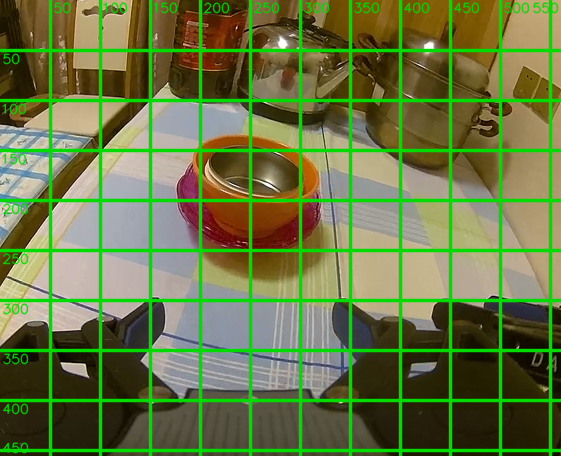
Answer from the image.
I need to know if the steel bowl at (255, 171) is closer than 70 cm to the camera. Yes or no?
Yes.
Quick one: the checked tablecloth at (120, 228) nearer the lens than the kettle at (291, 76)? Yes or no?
Yes.
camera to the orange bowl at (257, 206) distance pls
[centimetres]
32.4 cm.
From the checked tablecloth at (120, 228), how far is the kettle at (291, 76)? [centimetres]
47.0 cm.
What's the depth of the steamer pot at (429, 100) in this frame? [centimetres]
56.6 cm.
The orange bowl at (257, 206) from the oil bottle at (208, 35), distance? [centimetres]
45.8 cm.
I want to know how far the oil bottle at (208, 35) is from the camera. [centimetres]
55.9 cm.
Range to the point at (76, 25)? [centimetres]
107.9 cm.
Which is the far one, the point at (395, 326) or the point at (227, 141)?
The point at (227, 141).
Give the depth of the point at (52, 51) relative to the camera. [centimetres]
142.0 cm.
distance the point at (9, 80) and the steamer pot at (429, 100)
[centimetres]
237.2 cm.
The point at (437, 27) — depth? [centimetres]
65.1 cm.
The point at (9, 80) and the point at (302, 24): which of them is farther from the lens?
The point at (9, 80).
